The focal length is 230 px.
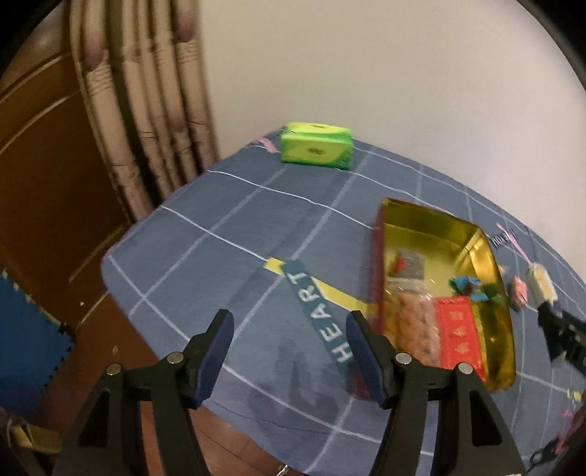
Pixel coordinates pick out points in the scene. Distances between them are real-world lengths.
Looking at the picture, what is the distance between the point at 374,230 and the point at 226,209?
216 millimetres

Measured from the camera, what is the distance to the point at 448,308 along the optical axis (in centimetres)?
19.4

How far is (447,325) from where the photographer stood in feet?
0.586

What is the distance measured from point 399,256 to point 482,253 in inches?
6.00

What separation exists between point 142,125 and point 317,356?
2.482ft

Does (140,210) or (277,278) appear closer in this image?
(277,278)

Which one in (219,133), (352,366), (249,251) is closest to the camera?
(352,366)

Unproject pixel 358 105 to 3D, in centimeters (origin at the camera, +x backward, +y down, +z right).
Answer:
(-44.7, -36.1, 16.9)

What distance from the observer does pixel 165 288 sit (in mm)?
237

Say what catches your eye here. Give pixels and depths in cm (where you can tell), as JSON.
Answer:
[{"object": "green tissue pack", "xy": [316, 150], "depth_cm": 38.2}, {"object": "blue candy", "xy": [465, 286], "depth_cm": 21.9}, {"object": "gold tin", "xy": [432, 227], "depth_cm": 28.1}, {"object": "pink candy", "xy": [519, 297]}, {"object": "red packet", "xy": [459, 329], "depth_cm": 17.2}]

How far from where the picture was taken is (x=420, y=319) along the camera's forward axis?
0.157 meters

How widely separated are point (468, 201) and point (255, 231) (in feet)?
1.479

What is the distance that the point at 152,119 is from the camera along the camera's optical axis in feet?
1.743

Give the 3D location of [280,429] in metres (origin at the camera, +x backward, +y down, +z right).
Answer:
(-0.149, 0.151, -0.007)

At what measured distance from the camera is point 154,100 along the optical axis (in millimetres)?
498

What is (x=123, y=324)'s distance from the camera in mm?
696

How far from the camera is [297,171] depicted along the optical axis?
0.396 meters
